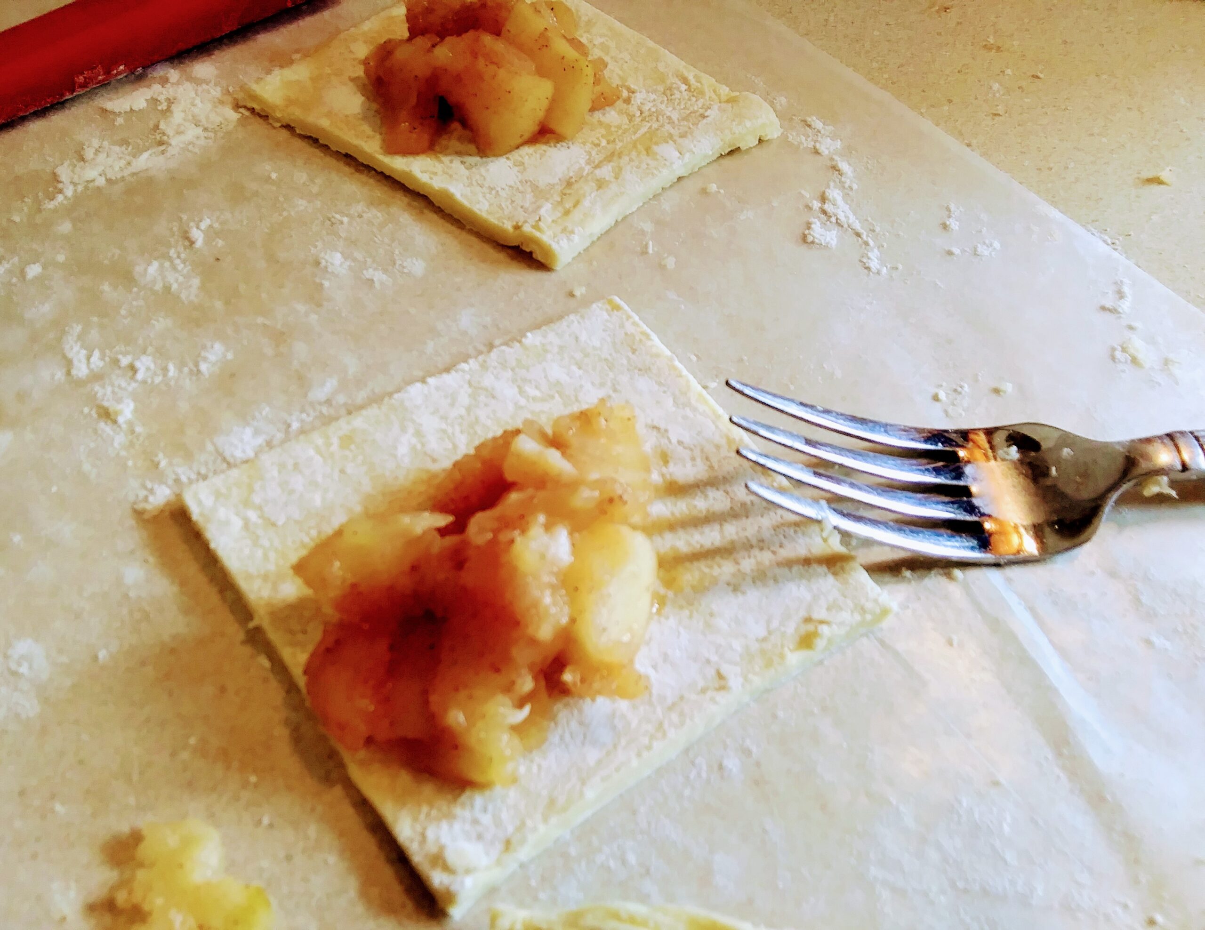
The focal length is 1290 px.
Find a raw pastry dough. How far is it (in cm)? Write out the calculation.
Location: (695, 534)
Edge pixels: (194, 519), (883, 616)
Span in the image = sqrt((883 - 194)**2 + (616 - 519)**2) = 696 px
Real span ~ 12.3 cm
Distance from the camera = focal length * real span / span in the image = 1290 * 12.3 / 696 = 22.8 cm
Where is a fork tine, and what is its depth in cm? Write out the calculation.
Location: (886, 529)
Edge pixels: (746, 485), (1001, 560)
Span in the image = sqrt((1001 - 746)**2 + (560 - 485)**2) = 266 px
Real span ~ 4.7 cm
Distance from the camera = focal length * real span / span in the image = 1290 * 4.7 / 266 = 22.8 cm
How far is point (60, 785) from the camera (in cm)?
21.1
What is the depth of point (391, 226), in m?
0.29
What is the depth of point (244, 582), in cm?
22.3
